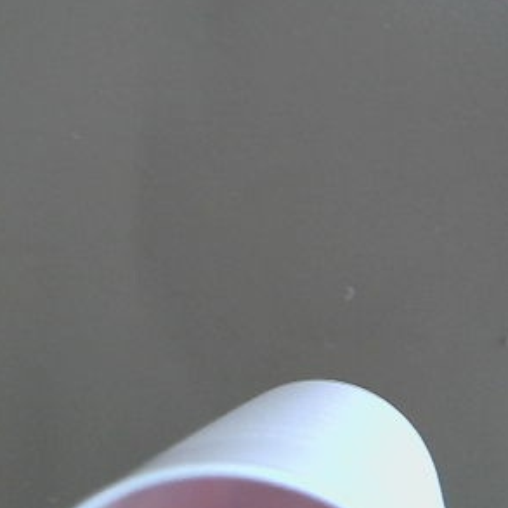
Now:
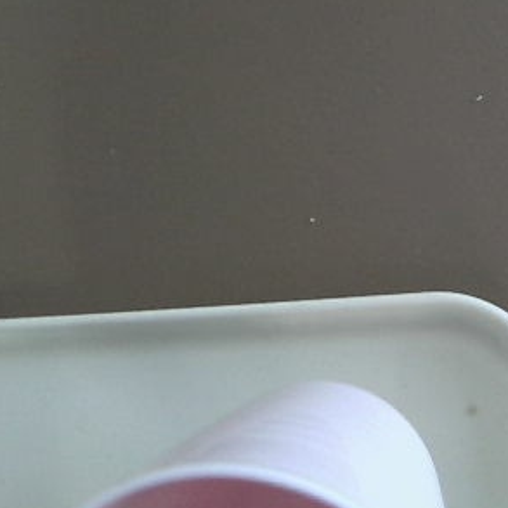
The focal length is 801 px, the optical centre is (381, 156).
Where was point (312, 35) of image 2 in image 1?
out of view
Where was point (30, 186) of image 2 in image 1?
out of view
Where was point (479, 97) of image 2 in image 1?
out of view
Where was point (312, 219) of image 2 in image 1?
out of view
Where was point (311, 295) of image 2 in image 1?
out of view
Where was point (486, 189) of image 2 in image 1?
out of view
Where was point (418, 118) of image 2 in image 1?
out of view
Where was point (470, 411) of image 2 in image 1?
out of view
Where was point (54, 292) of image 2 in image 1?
out of view
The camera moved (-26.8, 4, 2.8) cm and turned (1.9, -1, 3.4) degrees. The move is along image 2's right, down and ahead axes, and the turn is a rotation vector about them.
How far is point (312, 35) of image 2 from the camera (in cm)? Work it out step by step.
In image 1: out of view, so can't triangulate
Estimated depth ≈ 24.9 cm
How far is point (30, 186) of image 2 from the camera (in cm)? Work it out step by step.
In image 1: out of view, so can't triangulate
Estimated depth ≈ 25.4 cm
